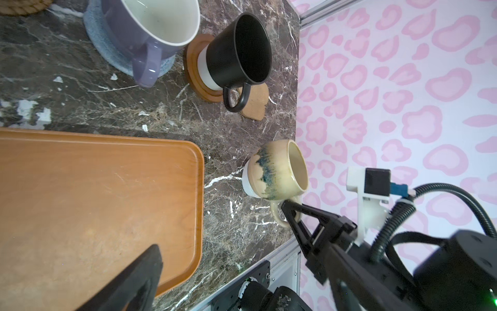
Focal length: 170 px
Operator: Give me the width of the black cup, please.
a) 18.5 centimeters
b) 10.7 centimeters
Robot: b
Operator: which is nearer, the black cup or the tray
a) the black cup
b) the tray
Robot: b
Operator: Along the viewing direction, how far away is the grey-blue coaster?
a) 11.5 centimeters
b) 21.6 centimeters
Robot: b
